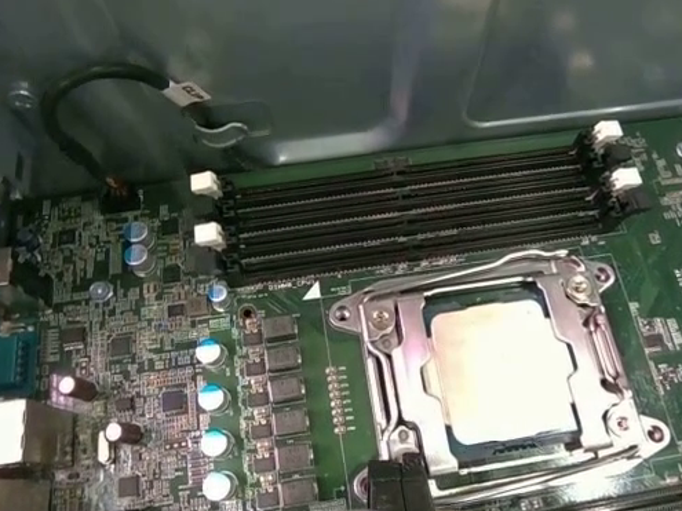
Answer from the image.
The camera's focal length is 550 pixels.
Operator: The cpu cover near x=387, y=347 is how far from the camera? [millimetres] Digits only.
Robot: 179
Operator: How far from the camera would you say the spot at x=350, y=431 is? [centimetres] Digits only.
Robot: 17.3
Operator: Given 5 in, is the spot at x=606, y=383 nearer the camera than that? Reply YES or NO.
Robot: NO
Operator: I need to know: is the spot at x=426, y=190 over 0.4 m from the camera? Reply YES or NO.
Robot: NO
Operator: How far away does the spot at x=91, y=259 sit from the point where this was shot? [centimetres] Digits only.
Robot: 19.8
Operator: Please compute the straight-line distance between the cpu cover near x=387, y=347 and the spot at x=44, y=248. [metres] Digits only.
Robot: 0.128
